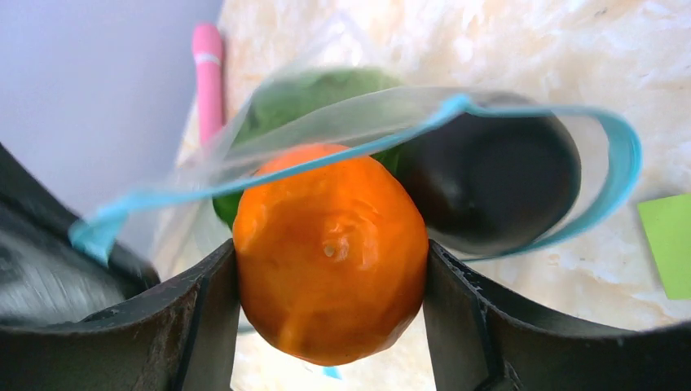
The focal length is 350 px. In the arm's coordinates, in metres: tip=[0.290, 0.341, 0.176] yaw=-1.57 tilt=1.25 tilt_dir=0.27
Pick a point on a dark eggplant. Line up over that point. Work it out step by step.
Dark eggplant: at (488, 173)
Going straight down, the gripper lands at: (336, 246)
Error right in the image ≈ 0.055 m
Error up in the image ≈ 0.032 m
Image right, in the arm's axes = (cos(yaw), sin(yaw)) = (cos(-1.57), sin(-1.57)) = (0.001, -1.000)
Image up, in the arm's axes = (-sin(yaw), cos(yaw)) = (1.000, 0.001)
Move = error right × image right + error up × image up = 0.055 × (0.001, -1.000) + 0.032 × (1.000, 0.001) = (0.032, -0.055) m
Goal = tip + move = (0.290, 0.341) + (0.032, -0.055) = (0.322, 0.286) m
Distance to move = √(0.032² + (-0.055)²) = 0.064 m
Lined up to begin with (within 0.02 m)? 0.064 ≥ 0.02, so no
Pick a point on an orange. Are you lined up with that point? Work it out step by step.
Orange: at (329, 234)
Going straight down, the gripper lands at: (336, 246)
Error right in the image ≈ 0.026 m
Error up in the image ≈ -0.003 m
Image right, in the arm's axes = (cos(yaw), sin(yaw)) = (cos(-1.57), sin(-1.57)) = (0.001, -1.000)
Image up, in the arm's axes = (-sin(yaw), cos(yaw)) = (1.000, 0.001)
Move = error right × image right + error up × image up = 0.026 × (0.001, -1.000) + (-0.003) × (1.000, 0.001) = (-0.003, -0.026) m
Goal = tip + move = (0.290, 0.341) + (-0.003, -0.026) = (0.287, 0.315) m
Distance to move = √((-0.003)² + (-0.026)²) = 0.026 m
Lined up (within 0.02 m)? 0.026 ≥ 0.02, so no
